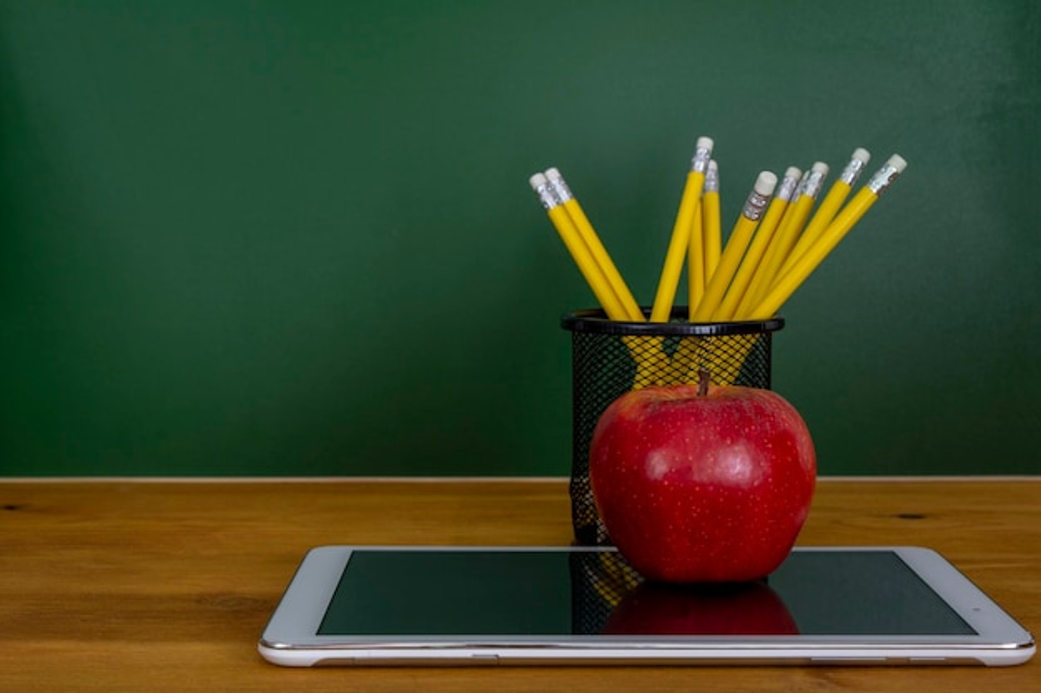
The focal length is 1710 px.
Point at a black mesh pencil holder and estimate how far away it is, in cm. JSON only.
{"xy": [649, 366], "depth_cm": 62.7}
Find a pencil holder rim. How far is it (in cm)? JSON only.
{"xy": [664, 328], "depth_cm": 60.0}
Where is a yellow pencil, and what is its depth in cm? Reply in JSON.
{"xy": [679, 236], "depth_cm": 63.7}
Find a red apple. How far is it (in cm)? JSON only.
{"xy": [702, 481], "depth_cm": 54.6}
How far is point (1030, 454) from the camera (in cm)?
76.7
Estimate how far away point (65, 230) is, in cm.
75.8
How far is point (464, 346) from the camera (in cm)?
76.7
